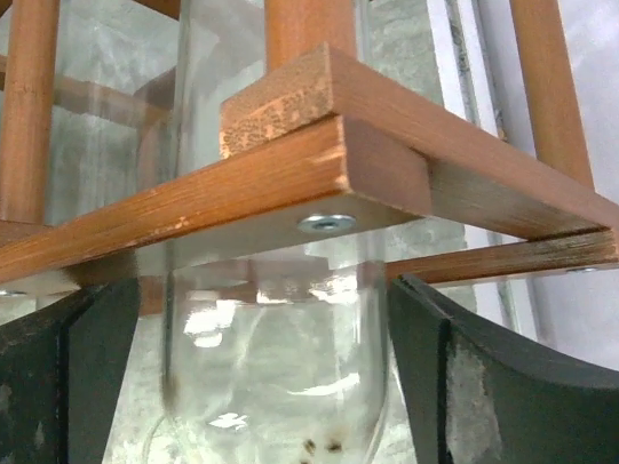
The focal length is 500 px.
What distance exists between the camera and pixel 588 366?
0.081 metres

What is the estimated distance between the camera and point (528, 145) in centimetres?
32.2

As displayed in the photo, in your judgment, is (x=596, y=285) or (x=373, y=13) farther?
(x=373, y=13)

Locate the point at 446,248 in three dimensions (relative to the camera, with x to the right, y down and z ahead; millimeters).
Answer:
(80, 10, 297)

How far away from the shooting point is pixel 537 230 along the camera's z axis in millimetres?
125

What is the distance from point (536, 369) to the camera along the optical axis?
7.5 cm

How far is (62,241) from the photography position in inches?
3.57

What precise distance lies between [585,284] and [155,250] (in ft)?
0.906

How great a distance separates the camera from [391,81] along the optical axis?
0.064 meters

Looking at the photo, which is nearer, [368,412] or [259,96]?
[259,96]

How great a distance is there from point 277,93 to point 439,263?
4.35 inches

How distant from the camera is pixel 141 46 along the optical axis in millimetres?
306

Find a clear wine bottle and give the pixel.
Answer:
(275,384)

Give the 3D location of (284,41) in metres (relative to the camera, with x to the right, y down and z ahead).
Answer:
(-0.004, -0.027, 0.069)

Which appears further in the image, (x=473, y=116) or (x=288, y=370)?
(x=473, y=116)

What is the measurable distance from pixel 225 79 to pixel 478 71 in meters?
0.263

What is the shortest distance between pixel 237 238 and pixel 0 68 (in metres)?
0.211

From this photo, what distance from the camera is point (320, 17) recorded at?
0.069 m
